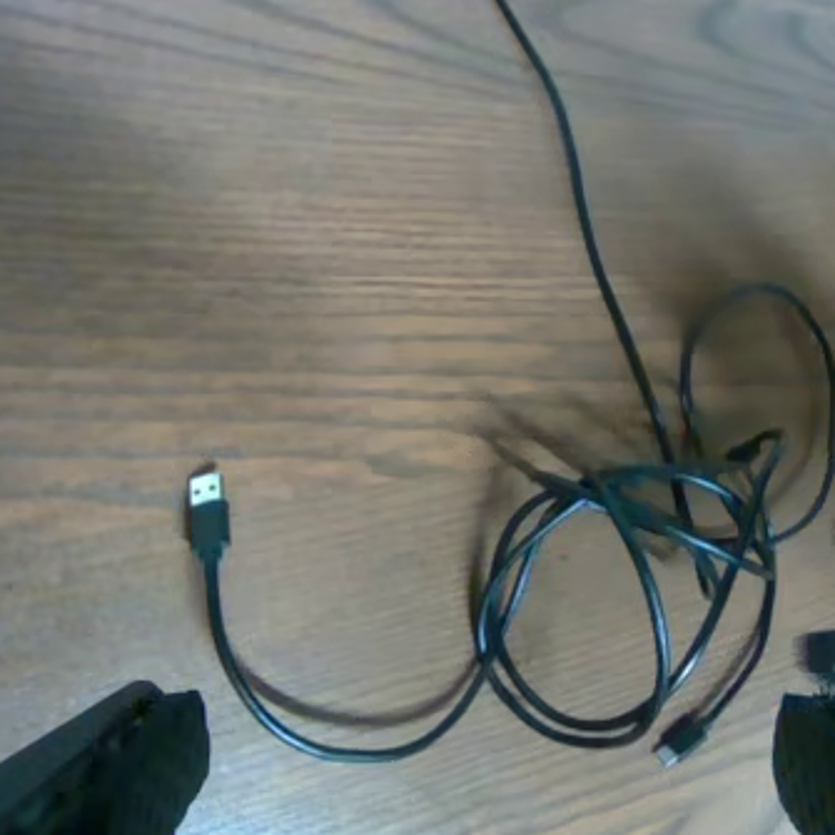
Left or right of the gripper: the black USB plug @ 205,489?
left
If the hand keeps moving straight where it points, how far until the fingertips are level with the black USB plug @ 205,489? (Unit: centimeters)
19.3
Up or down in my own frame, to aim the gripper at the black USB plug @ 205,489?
down
